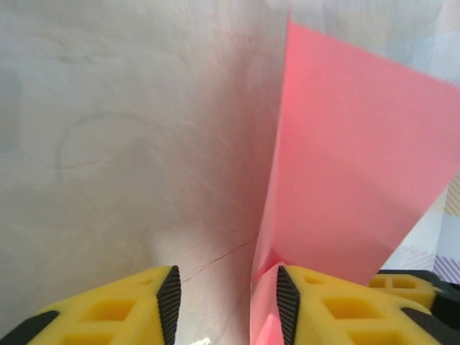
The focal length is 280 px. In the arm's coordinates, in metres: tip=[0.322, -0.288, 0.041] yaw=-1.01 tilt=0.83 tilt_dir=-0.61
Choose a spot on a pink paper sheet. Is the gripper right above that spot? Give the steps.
Pink paper sheet: pixel (368, 151)
Spot straight below the gripper: (187, 258)
Gap right in the picture ≈ 0.063 m
Gap up in the picture ≈ 0.040 m
Picture right, in the arm's axes = (cos(yaw), sin(yaw)) = (cos(-1.01), sin(-1.01)) = (0.532, -0.847)
Picture up, in the arm's axes = (-sin(yaw), cos(yaw)) = (0.847, 0.532)
Move = gap right × picture right + gap up × picture up = 0.063 × (0.532, -0.847) + 0.040 × (0.847, 0.532) = (0.067, -0.032) m
Target = tip + move = (0.322, -0.288) + (0.067, -0.032) = (0.389, -0.320) m
Length of the move = √(0.067² + (-0.032)²) = 0.074 m
Lined up (within 0.02 m)? 0.074 ≥ 0.02, so no
